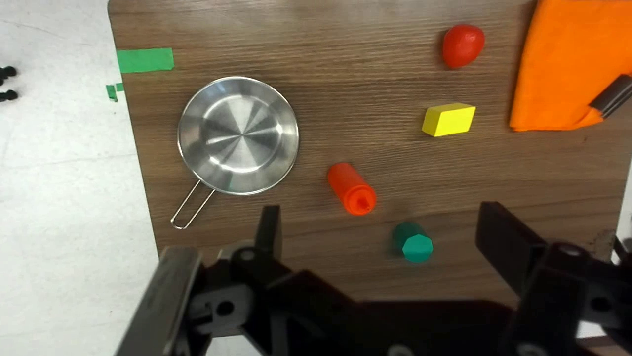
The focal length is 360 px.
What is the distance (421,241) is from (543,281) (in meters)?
0.331

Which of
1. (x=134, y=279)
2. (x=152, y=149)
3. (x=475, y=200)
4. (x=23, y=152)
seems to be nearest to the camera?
(x=152, y=149)

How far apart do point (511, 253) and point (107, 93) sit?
4.045 ft

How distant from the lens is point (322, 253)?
0.499 meters

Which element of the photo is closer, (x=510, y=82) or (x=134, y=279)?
(x=510, y=82)

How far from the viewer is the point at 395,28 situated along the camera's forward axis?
0.420m

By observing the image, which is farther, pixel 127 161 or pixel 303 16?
pixel 127 161

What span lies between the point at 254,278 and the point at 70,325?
1601mm

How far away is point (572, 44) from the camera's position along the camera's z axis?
1.431ft

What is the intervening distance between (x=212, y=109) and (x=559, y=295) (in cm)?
39.4

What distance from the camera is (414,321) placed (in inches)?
3.48

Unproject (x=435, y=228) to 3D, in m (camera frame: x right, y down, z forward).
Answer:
(0.164, 0.068, 0.500)

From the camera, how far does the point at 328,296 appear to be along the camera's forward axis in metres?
0.089

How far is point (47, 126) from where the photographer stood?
3.667 ft

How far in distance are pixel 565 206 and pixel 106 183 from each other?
48.78 inches

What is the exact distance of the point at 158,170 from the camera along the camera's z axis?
445 millimetres

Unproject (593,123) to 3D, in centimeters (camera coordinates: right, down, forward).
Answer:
(36.0, -7.2, 47.2)

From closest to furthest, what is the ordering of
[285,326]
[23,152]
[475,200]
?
1. [285,326]
2. [475,200]
3. [23,152]

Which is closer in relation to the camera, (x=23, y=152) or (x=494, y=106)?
(x=494, y=106)

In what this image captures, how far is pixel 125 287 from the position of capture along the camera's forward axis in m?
1.304

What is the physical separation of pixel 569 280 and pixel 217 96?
38.6cm

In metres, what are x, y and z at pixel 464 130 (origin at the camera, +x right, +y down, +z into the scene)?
(0.175, -0.057, 0.428)

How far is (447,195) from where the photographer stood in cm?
48.7
